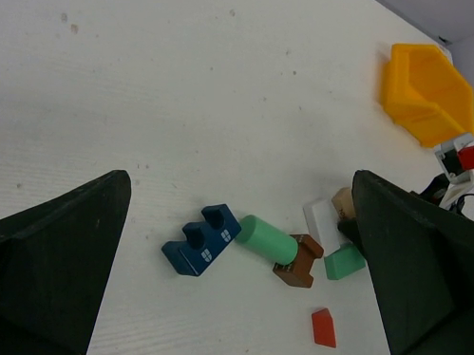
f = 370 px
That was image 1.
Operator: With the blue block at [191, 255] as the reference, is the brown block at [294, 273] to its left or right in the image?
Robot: Right
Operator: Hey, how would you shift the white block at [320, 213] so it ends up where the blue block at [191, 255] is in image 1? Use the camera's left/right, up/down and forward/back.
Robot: 12.5 cm left; 0.4 cm down; 13.9 cm back
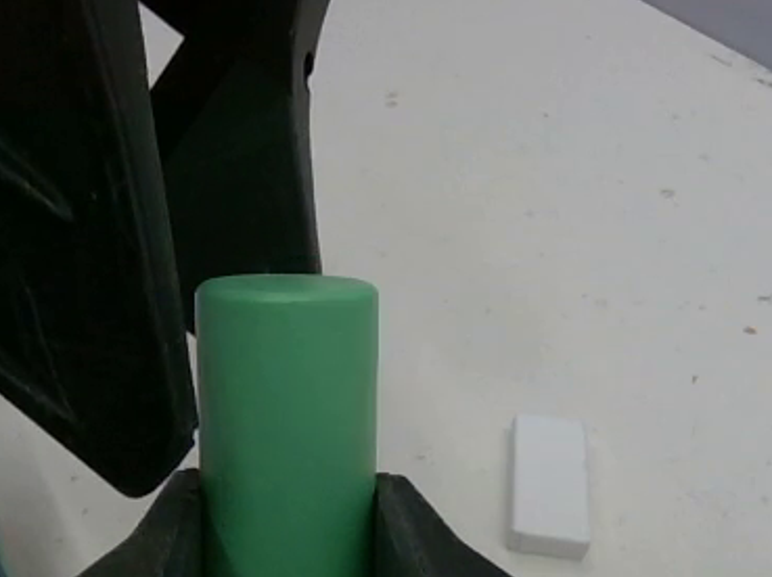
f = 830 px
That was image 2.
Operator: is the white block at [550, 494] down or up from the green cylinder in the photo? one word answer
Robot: Down
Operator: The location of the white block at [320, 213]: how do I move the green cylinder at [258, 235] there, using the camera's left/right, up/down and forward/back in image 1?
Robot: 7.2 cm right; 0.2 cm up; 8.8 cm forward
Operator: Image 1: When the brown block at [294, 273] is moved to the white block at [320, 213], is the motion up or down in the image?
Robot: Up
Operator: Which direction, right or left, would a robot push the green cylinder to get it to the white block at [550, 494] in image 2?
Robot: Right
